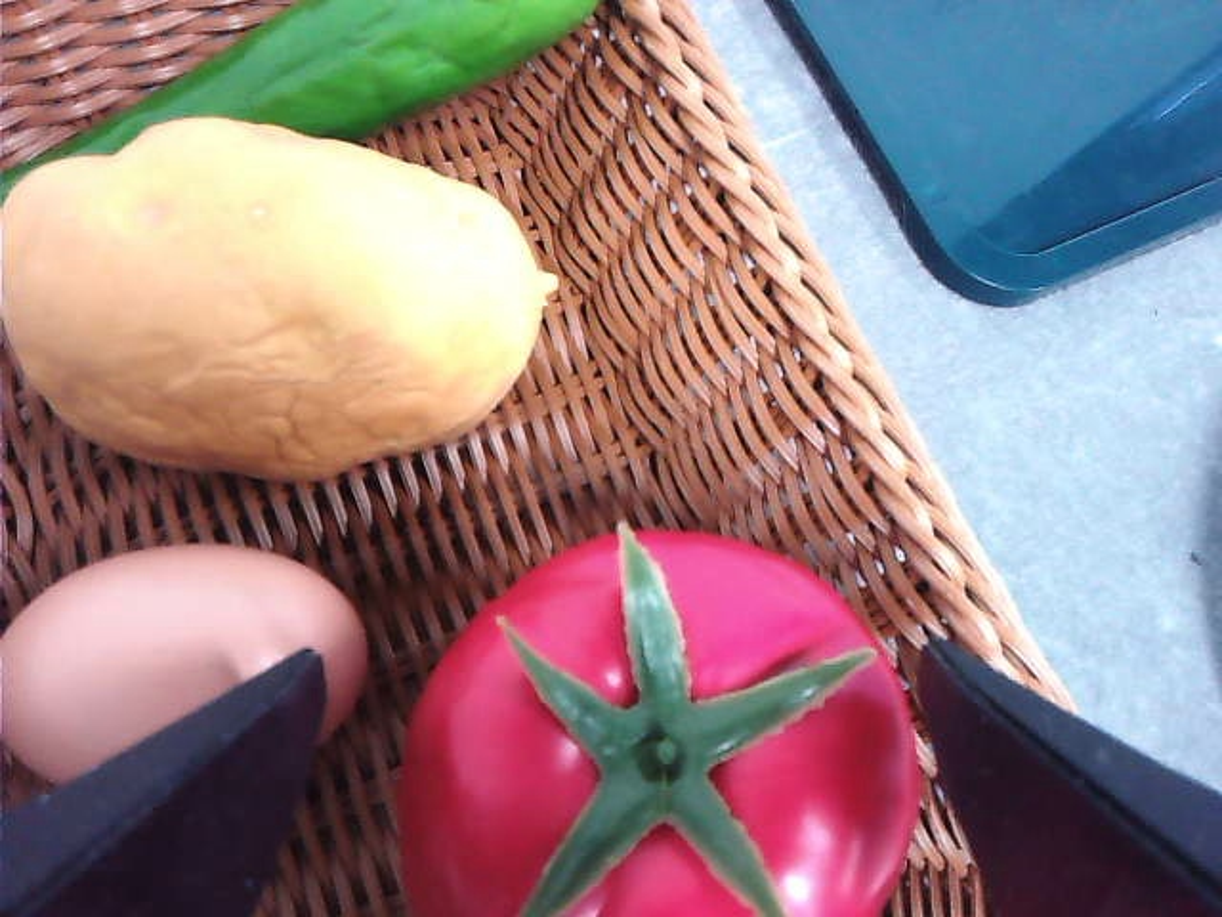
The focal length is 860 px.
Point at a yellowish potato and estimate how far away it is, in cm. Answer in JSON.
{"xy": [268, 295], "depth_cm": 14.4}
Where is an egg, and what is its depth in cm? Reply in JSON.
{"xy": [163, 640], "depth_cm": 14.3}
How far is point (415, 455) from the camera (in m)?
0.198
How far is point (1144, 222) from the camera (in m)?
0.253
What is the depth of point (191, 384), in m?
0.146
